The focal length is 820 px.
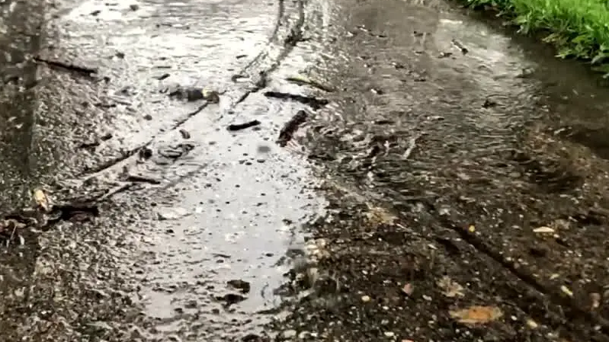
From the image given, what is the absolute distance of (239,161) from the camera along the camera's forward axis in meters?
2.58

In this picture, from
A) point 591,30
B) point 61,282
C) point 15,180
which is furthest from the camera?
point 591,30

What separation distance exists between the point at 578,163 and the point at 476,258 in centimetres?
70

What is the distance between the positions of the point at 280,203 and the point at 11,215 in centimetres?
74

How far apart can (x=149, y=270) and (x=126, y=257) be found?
0.09m

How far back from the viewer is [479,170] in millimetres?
2570

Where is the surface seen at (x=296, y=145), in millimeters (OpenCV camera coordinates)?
(-26, -86, 2700)

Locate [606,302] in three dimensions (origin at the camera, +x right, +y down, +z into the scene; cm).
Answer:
(71, 31, 199)

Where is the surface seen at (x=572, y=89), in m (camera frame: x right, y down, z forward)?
(1.04, -0.32, 3.22)

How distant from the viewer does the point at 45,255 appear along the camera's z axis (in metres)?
2.05

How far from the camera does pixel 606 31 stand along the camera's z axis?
11.8ft

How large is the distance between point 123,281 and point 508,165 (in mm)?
1284

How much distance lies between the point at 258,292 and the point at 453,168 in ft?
2.92

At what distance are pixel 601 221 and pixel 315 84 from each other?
1.26 meters

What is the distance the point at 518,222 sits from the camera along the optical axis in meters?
2.30

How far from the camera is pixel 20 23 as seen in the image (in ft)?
12.2

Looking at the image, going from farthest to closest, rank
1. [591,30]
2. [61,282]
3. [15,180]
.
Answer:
[591,30] > [15,180] > [61,282]

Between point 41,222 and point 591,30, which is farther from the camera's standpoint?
point 591,30

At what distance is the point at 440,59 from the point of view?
3505mm

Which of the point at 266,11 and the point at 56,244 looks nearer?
the point at 56,244

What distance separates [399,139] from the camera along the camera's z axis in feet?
9.05

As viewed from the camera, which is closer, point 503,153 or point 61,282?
point 61,282

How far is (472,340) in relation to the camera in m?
1.84
